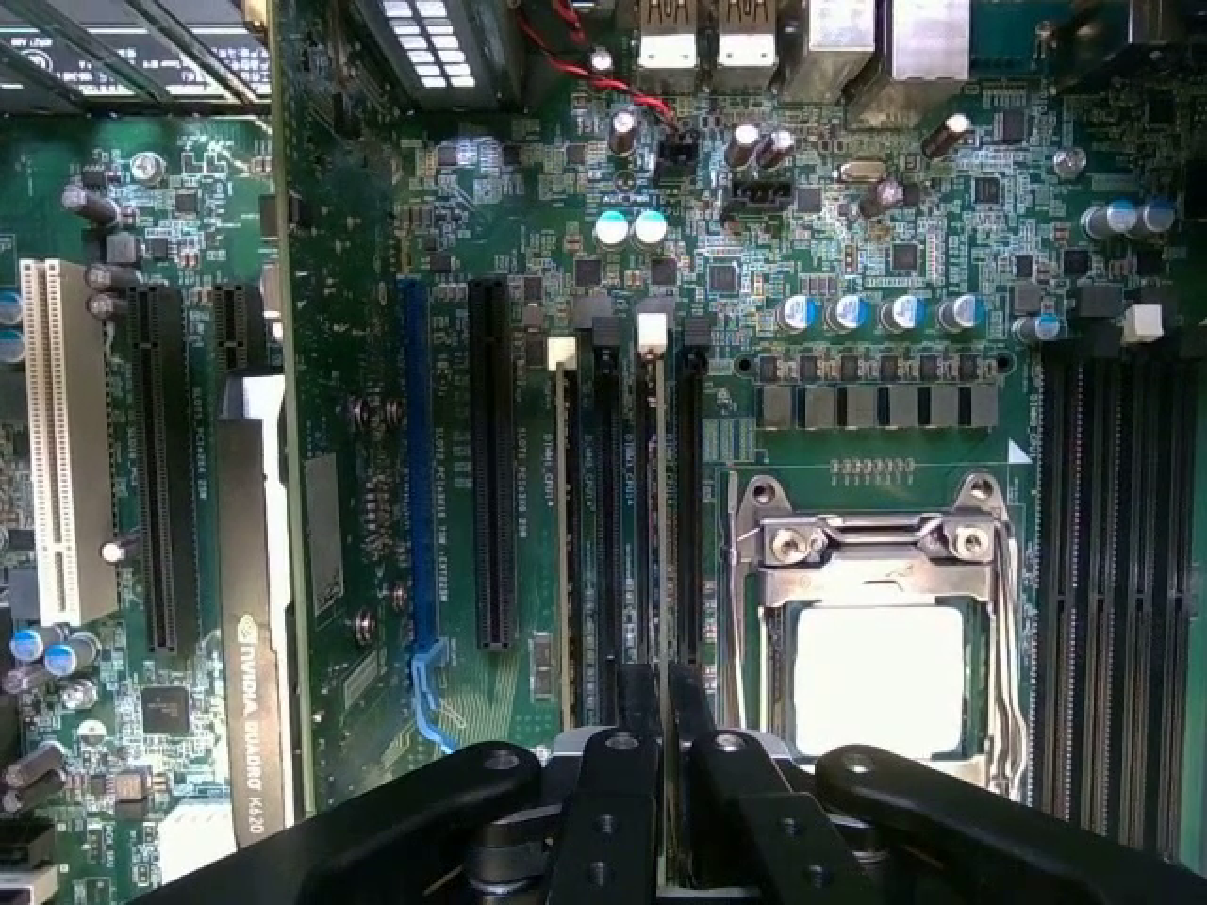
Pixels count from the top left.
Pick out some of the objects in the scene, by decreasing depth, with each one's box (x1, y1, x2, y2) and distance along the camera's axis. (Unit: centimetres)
black PCI slot: [468, 277, 519, 652], 18.2 cm
cylindrical capacitor: [824, 294, 868, 332], 18.1 cm
cylindrical capacitor: [1081, 200, 1137, 241], 18.1 cm
cylindrical capacitor: [1011, 313, 1064, 345], 18.1 cm
cylindrical capacitor: [43, 632, 100, 677], 18.0 cm
cylindrical capacitor: [775, 294, 818, 334], 18.0 cm
cylindrical capacitor: [9, 624, 68, 664], 18.0 cm
cylindrical capacitor: [935, 294, 983, 334], 18.0 cm
cylindrical capacitor: [879, 294, 924, 334], 18.0 cm
cylindrical capacitor: [1126, 198, 1177, 241], 17.9 cm
black PCI slot: [128, 287, 200, 654], 17.9 cm
cylindrical capacitor: [920, 113, 973, 160], 17.8 cm
cylindrical capacitor: [594, 209, 630, 251], 17.7 cm
cylindrical capacitor: [60, 183, 121, 228], 17.6 cm
cylindrical capacitor: [754, 128, 796, 170], 17.3 cm
cylindrical capacitor: [724, 123, 760, 170], 17.2 cm
cylindrical capacitor: [607, 109, 639, 156], 17.1 cm
white PCI slot: [21, 258, 119, 624], 17.0 cm

